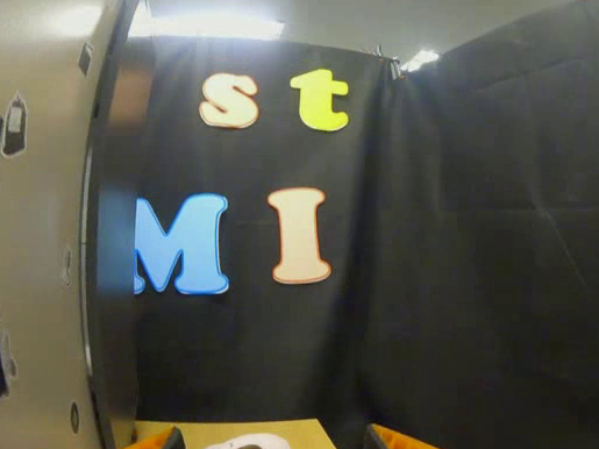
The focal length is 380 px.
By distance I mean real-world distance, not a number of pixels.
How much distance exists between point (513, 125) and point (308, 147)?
0.639 m

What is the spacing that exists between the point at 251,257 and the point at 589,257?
33.22 inches

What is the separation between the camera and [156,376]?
0.849 m

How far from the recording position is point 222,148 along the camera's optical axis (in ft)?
3.622

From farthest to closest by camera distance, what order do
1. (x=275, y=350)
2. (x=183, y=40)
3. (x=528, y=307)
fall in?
(x=183, y=40)
(x=275, y=350)
(x=528, y=307)

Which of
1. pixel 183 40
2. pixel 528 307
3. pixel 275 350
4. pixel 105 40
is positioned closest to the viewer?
pixel 105 40

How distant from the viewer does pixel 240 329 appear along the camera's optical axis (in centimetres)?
95.6

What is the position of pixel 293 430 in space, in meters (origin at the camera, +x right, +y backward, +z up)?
(-0.005, -0.721, -0.523)

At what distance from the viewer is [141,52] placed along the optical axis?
21.03 inches

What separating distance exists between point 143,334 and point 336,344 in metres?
0.543

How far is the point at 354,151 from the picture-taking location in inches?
48.31

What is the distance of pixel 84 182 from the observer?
0.381 meters

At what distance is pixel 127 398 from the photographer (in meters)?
0.525

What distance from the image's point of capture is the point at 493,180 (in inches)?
33.11

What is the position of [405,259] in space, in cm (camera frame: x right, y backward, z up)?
(30.3, -103.1, -10.9)

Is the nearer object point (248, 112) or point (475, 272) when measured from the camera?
point (475, 272)

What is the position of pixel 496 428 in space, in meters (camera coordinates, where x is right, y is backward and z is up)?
(0.459, -0.636, -0.499)

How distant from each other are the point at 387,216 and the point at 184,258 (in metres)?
0.611

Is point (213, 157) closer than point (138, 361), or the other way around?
point (138, 361)

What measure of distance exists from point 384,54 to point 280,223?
1.083 meters

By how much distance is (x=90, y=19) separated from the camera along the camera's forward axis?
30.2cm

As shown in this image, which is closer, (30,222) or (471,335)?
(30,222)

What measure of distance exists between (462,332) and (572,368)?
30.8 centimetres
